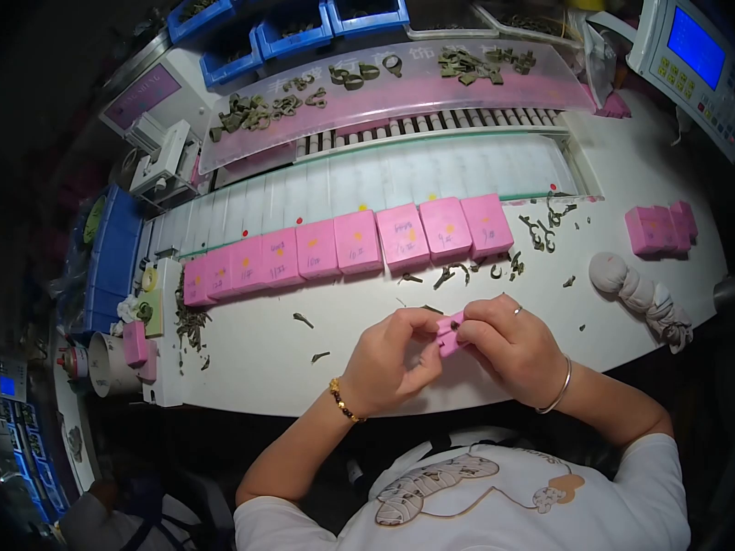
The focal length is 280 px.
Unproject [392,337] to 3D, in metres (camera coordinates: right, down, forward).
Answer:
(0.021, 0.054, 0.239)

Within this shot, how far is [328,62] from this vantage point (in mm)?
352

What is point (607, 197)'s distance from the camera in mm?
322

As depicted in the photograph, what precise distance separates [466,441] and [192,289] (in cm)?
49.1

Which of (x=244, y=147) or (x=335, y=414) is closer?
(x=335, y=414)

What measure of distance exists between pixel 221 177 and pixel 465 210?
445 millimetres

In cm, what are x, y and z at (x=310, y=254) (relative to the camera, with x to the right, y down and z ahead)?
(-7.3, -2.7, 35.4)

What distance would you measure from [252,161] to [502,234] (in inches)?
17.11

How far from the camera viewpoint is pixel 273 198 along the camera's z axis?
41.8 cm

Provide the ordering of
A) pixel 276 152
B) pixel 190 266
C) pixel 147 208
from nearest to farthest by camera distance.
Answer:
pixel 190 266 → pixel 276 152 → pixel 147 208

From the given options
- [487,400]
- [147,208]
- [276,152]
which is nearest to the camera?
[487,400]

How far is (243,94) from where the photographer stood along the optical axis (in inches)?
14.33

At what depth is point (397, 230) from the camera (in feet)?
1.108

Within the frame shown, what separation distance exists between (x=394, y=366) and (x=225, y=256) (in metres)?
0.297

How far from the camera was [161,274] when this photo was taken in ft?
1.287

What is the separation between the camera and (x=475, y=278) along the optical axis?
1.104 feet

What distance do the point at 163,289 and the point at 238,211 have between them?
0.189 meters

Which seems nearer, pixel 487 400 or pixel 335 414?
pixel 335 414

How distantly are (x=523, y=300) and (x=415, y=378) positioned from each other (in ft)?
0.597

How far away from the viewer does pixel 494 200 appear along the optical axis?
32.4 cm

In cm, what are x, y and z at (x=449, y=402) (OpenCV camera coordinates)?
(9.9, 15.4, 30.6)

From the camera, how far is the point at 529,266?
0.326m

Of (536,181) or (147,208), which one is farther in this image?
(147,208)
